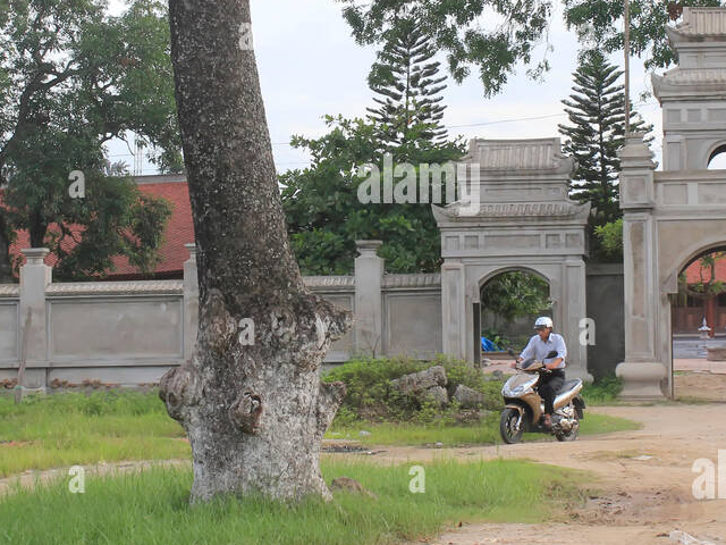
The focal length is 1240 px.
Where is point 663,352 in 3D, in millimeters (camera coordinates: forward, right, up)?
(20170, 4928, -1313)

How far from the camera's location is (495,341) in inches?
1517

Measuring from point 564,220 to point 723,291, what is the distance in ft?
93.0

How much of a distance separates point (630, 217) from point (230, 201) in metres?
13.1

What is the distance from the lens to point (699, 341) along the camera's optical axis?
45044mm

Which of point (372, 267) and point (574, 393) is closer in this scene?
point (574, 393)

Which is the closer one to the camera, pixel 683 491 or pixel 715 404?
pixel 683 491

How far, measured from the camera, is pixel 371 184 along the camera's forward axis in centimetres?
2443

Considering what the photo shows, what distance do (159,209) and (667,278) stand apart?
514 inches

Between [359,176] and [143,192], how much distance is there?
863 cm

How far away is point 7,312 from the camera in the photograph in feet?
68.2

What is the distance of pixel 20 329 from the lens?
20.7 m

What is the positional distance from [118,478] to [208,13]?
3614 millimetres

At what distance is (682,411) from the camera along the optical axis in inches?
714

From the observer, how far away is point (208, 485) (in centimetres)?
824

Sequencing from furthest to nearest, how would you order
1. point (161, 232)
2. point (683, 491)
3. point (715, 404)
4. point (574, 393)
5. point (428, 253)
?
1. point (161, 232)
2. point (428, 253)
3. point (715, 404)
4. point (574, 393)
5. point (683, 491)

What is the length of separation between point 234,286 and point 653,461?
5709 mm

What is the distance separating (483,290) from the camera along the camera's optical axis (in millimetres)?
22799

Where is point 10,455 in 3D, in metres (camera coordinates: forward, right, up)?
(12.24, -3.41, -1.78)

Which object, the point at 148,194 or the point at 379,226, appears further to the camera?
the point at 148,194

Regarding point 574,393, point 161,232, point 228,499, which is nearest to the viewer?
point 228,499

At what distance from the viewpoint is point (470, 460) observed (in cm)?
1126

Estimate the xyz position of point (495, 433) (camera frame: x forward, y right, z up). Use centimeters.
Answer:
(1474, 158, -191)
